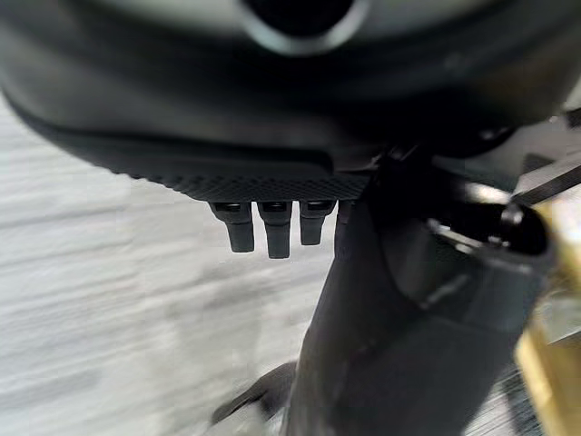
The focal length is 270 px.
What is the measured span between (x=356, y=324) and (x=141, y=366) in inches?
20.76

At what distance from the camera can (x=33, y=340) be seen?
43.5 cm

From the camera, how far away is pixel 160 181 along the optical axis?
0.242 ft

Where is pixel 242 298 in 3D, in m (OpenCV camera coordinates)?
(-0.116, 0.131, 0.524)

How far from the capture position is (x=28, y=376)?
0.42 m

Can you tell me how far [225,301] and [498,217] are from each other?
512mm

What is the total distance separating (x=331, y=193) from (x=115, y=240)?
20.93 inches

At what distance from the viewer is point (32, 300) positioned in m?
0.45

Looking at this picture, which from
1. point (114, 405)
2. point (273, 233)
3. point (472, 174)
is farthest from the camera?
point (114, 405)

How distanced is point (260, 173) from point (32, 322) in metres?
0.59

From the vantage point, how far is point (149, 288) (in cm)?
48.9

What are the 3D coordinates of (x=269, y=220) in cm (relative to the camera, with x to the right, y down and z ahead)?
(-1.8, -0.5, 14.4)

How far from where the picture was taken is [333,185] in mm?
78

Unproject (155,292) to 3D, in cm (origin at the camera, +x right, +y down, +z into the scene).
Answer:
(-26.3, 11.1, 49.0)

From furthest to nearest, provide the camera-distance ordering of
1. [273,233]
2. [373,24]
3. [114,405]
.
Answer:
[114,405], [273,233], [373,24]

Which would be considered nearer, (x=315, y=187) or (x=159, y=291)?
(x=315, y=187)

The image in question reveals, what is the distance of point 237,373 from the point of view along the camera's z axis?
19.57 inches

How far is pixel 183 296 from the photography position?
0.50m

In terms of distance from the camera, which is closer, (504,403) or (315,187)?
(315,187)

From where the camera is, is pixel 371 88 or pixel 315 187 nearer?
pixel 371 88

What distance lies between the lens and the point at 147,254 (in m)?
0.50

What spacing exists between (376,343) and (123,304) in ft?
1.75

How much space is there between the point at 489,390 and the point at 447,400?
0.036 feet
